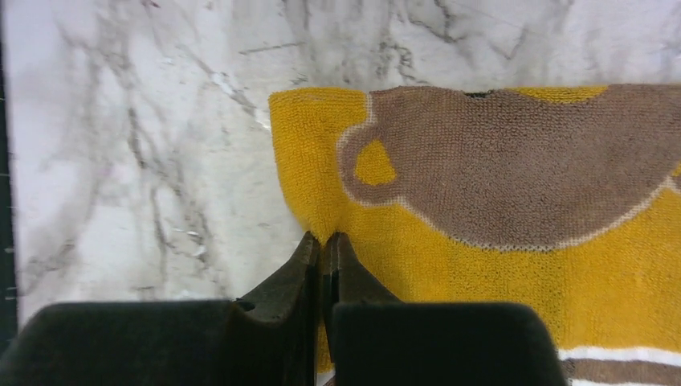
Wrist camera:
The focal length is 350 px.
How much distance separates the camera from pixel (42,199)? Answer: About 18 centimeters.
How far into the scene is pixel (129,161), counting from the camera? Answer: About 17 centimeters.
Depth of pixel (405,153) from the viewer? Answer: About 16 centimeters.
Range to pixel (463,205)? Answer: About 15 centimeters.
